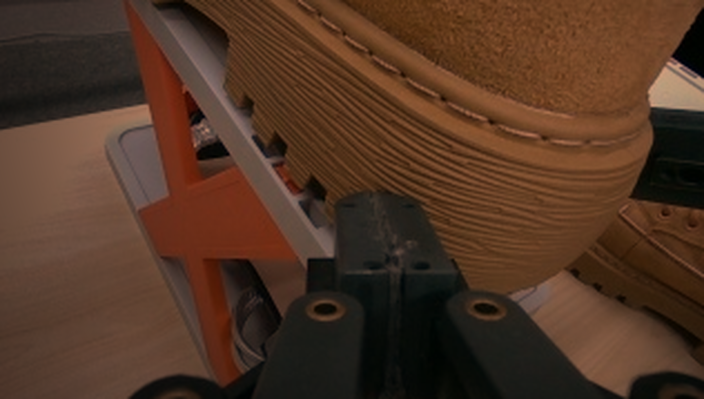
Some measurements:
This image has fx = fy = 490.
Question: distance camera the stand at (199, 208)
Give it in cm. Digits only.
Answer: 19.1

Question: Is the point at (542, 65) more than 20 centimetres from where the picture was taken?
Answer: No

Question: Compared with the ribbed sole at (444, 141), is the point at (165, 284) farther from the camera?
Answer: Yes

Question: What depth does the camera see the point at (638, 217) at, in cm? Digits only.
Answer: 34.0

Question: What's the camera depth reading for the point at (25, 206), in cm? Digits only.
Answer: 29.3

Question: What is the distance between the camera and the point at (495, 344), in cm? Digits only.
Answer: 6.5

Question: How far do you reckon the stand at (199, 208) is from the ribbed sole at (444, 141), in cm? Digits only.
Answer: 12.7

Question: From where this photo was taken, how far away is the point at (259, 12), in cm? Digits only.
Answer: 12.8

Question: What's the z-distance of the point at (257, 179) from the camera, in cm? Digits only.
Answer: 13.8

